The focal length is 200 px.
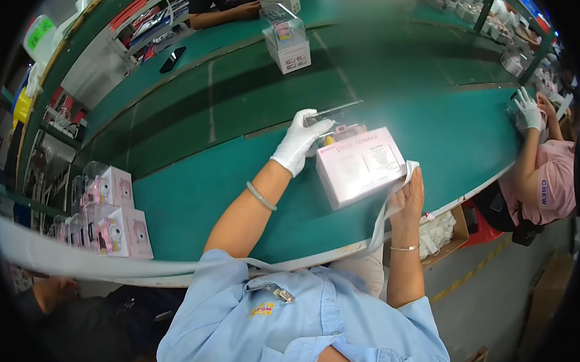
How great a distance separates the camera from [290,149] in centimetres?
32.7

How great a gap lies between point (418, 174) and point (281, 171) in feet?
0.799

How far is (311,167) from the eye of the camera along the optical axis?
425 mm

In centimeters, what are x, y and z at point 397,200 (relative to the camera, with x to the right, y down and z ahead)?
(20.1, 3.9, 32.6)

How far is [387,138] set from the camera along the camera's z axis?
324mm

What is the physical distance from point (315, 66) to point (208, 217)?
0.535 m

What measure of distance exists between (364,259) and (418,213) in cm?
31.0

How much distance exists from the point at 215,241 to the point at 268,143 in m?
0.262

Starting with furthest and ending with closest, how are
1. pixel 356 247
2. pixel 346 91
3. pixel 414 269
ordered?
pixel 346 91 > pixel 356 247 > pixel 414 269

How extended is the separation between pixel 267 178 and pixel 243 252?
0.470ft

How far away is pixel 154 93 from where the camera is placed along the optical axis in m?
0.592

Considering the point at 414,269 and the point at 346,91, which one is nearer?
the point at 414,269

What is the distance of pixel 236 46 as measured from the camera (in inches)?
24.77

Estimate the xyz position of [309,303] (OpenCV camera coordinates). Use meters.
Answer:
(0.027, 0.173, 0.235)

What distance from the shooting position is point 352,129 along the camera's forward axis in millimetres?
366

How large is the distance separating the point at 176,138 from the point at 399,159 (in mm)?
594

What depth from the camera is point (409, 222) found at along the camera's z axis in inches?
11.96

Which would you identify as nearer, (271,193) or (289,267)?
(271,193)

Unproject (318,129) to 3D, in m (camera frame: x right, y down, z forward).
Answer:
(0.049, -0.088, 0.326)

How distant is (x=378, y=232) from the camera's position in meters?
0.343

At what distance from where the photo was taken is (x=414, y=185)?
29.4 cm

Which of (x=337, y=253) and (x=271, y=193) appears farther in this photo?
(x=337, y=253)

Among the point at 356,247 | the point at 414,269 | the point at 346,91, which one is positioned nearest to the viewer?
the point at 414,269
